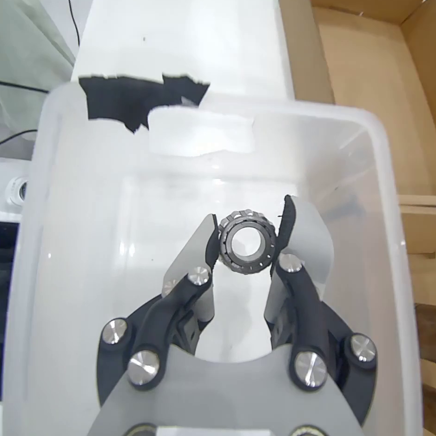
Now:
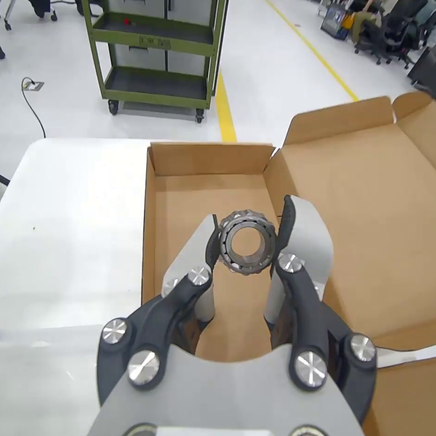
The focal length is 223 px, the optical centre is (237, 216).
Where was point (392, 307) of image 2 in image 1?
out of view
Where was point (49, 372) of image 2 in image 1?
[202, 194]
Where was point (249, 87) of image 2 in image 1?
out of view
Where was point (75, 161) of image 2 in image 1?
out of view
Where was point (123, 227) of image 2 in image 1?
[253, 54]
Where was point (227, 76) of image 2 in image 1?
out of view
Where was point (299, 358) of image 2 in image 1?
on the gripper
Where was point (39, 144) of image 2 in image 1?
out of view
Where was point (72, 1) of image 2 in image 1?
out of view
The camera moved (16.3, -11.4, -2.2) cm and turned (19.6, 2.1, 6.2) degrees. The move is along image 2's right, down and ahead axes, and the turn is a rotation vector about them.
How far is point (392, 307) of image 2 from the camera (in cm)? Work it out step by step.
Same point in image 1: out of view, so can't triangulate
Estimated depth ≈ 23.7 cm
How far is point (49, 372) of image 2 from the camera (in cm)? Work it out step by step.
Same point in image 1: (202, 194)
Lens distortion: too large to triangulate
Estimated depth ≈ 22.4 cm
